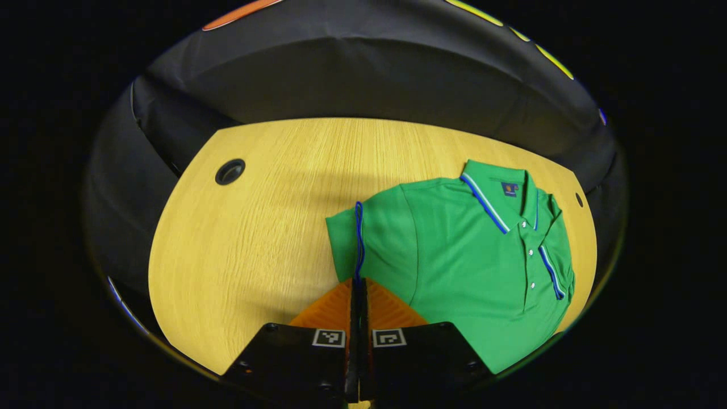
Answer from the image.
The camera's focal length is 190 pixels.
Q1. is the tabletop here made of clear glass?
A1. no, it looks like light wood

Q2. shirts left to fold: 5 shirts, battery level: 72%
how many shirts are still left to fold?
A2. there are 5 shirts left to fold.

Q3. The collar at pixel (500,196) vs the sleeve at pixel (352,241), which is nearer the lens?
A3. the sleeve

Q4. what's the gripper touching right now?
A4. the blue-trimmed edge of a green sleeve

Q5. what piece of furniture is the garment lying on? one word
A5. table

Q6. How far away from the viewer does the point at (327,207) sit?
A6. 19.1 centimetres

Q7. For this image, determine the depth of the table at pixel (255,227).
A7. 17.4 centimetres

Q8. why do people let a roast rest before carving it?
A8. resting lets the juices settle so the meat stays moist when you cut it.

Q9. Please tell me the depth of the point at (385,334) as seen from the camera.
A9. 6.2 centimetres

